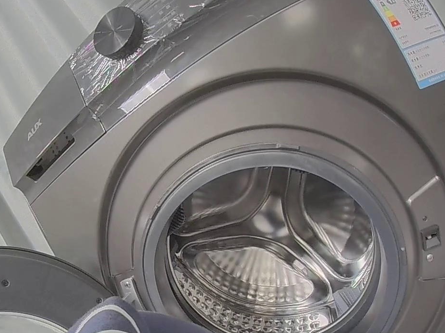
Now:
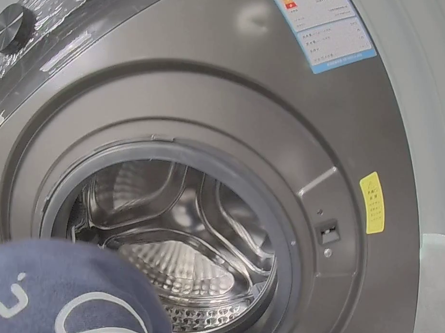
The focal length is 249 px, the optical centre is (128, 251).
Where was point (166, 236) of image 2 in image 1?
[245, 242]
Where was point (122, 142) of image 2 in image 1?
[244, 150]
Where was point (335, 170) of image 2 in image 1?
[437, 179]
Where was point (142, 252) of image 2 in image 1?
[221, 259]
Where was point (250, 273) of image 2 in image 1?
[330, 280]
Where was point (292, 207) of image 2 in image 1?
[401, 214]
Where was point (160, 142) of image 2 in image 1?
[285, 150]
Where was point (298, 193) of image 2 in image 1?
[407, 201]
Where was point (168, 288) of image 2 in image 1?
[252, 297]
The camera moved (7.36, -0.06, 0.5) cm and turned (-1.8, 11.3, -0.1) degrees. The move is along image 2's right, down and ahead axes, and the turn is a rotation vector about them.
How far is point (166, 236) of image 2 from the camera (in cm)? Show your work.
Match in image 1: (245, 242)
Lens distortion: too large to triangulate
Estimated depth: about 57.4 cm
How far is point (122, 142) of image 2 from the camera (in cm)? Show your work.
Match in image 1: (244, 150)
Lens distortion: too large to triangulate
Estimated depth: about 23.0 cm
